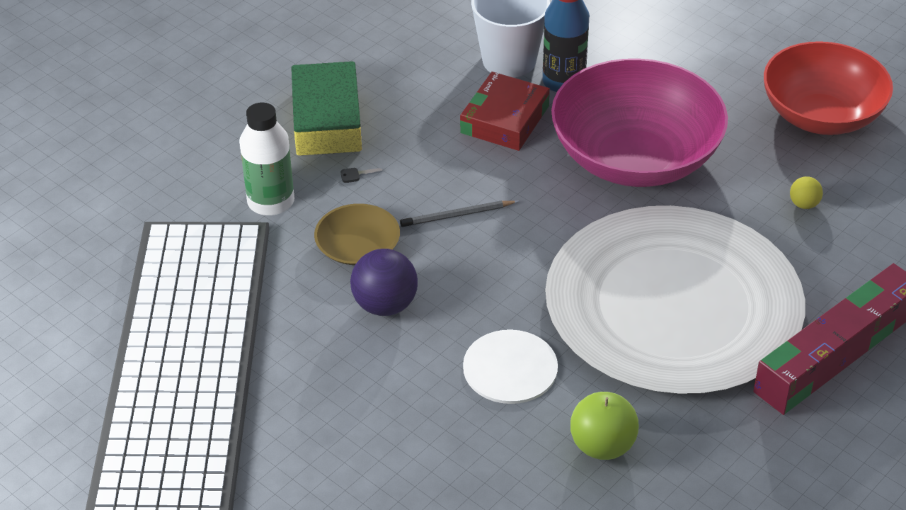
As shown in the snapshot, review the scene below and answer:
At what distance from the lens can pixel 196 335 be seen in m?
1.665

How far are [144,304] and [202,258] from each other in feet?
0.262

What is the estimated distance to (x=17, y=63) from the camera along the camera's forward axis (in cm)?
199.1

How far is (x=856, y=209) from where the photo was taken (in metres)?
1.808

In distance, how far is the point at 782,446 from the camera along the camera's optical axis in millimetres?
1584

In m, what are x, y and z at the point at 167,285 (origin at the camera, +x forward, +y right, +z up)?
(1.713, -0.287, -0.030)

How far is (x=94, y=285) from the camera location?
68.36 inches

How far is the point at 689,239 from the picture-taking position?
5.795ft

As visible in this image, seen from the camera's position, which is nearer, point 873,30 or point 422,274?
point 422,274

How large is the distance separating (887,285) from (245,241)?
645mm

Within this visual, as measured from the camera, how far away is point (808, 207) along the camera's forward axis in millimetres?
1794

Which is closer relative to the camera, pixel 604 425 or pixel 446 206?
pixel 604 425

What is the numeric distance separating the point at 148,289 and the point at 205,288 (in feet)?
0.189

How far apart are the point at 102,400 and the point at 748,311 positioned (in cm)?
63.8

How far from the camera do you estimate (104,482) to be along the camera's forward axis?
1.539 m

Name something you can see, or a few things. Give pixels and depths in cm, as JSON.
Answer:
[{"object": "sponge", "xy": [325, 108], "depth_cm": 186.8}, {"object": "plate", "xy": [674, 298], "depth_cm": 171.3}]

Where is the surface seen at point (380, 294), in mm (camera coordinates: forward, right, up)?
(1659, -71, -38)

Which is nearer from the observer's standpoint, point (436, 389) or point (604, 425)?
point (604, 425)
